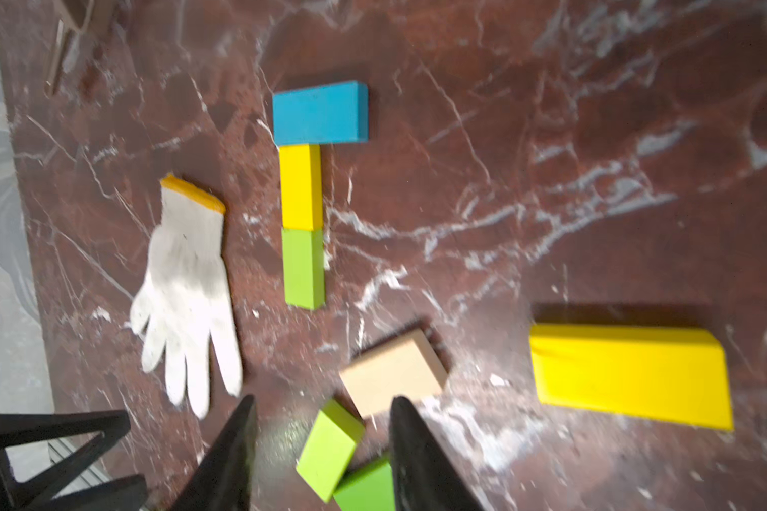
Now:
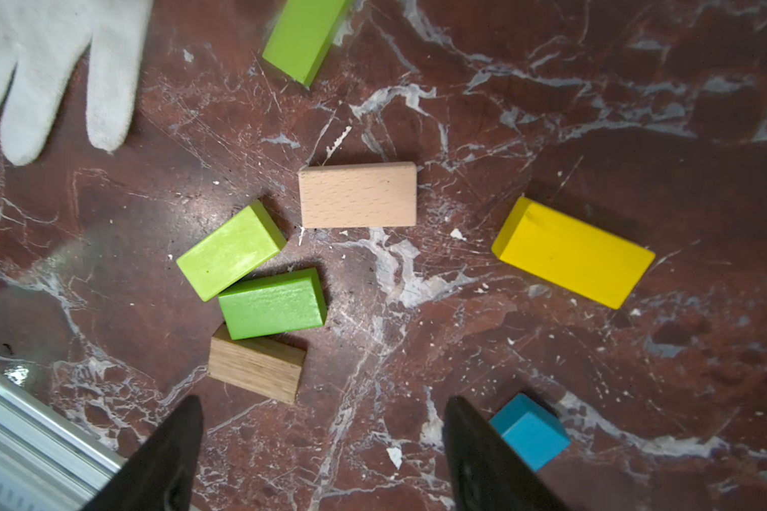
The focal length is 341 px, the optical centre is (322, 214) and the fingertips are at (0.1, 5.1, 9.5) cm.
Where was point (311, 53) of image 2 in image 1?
[309, 288]
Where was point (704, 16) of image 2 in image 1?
[582, 106]
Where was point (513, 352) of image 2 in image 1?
[660, 507]
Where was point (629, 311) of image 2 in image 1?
out of view
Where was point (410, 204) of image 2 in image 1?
[435, 369]
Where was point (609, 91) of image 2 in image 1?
[545, 202]
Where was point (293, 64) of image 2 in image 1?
[303, 299]
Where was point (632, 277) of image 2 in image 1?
[714, 382]
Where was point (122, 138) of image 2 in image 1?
[241, 382]
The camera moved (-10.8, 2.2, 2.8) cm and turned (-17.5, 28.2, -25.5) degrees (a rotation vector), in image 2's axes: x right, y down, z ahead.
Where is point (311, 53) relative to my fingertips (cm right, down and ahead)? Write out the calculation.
In image 1: (309, 288)
Lens distortion: small
Without the rotation = (309, 288) rotated by (17.5, -28.2, 25.5) degrees = (116, 131)
Disparity in x = 116 - 311 = -195 px
Pixels from centre = 116 - 322 = -206 px
Depth = (focal length * move right - pixels from centre * move ahead) / disparity = (341 * (-10.8) - (-206) * 2.8) / (-195) = (-3682.8 - (-576.8)) / (-195) = -3106 / (-195) = 15.9 cm
Right of the camera ≈ -0.5 cm
Down from the camera ≈ -7.1 cm
Offset = (right, down, depth) - fingertips = (-0.5, -7.1, 15.9) - (0.1, 5.1, 9.5) = (-0.6, -12.2, 6.4) cm
Would the fingertips close on that exact spot? no
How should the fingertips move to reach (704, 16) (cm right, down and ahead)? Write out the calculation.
In image 1: (582, 106)
Lens distortion: small
Without the rotation = (582, 106) rotated by (17.5, -28.2, 25.5) degrees = (429, 98)
Disparity in x = 429 - 704 = -275 px
Pixels from centre = 429 - 322 = 107 px
Depth = (focal length * move right - pixels from centre * move ahead) / disparity = (341 * (-10.8) - 107 * 2.8) / (-275) = (-3682.8 - 299.6) / (-275) = -3982.4 / (-275) = 14.5 cm
Right of the camera ≈ 16.3 cm
Down from the camera ≈ -7.9 cm
Offset = (right, down, depth) - fingertips = (16.3, -7.9, 14.5) - (0.1, 5.1, 9.5) = (16.2, -13.0, 5.0) cm
Would the fingertips close on that exact spot? no
